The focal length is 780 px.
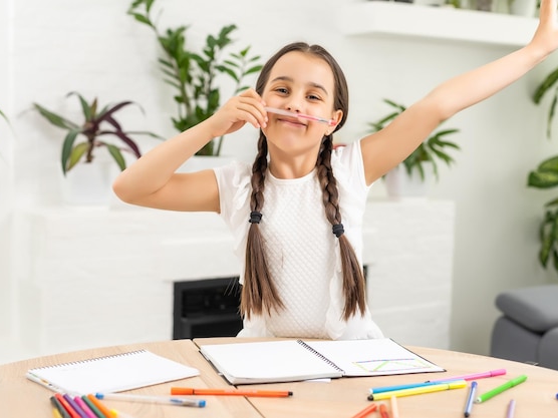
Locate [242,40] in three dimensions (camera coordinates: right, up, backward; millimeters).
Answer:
(-147, 675, -3139)

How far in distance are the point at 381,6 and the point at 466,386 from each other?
2283 millimetres

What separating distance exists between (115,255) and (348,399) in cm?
167

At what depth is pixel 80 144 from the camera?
2602mm

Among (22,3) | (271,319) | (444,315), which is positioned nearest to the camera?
(271,319)

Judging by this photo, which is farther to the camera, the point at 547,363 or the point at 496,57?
the point at 496,57

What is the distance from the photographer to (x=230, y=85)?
312 centimetres

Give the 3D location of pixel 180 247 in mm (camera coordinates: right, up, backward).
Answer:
(-346, -134, -2746)

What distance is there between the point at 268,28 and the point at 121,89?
0.67 metres

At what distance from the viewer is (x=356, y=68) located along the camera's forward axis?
3.42 meters

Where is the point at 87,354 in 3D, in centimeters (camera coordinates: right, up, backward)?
(-31, -24, -128)

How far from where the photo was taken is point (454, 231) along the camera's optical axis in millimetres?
3713

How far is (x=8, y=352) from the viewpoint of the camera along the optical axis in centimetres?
262

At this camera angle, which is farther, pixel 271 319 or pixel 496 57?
pixel 496 57

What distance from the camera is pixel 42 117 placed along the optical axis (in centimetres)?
276

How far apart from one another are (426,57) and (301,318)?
2.32 m

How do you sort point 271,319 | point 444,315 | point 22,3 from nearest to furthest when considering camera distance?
point 271,319
point 22,3
point 444,315

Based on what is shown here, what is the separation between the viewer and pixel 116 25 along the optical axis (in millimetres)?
2863

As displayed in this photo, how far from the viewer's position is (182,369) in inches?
47.0

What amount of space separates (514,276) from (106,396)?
3315 millimetres

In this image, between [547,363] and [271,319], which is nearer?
[271,319]

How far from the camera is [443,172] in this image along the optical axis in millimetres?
3732

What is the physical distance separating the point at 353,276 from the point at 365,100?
2017mm
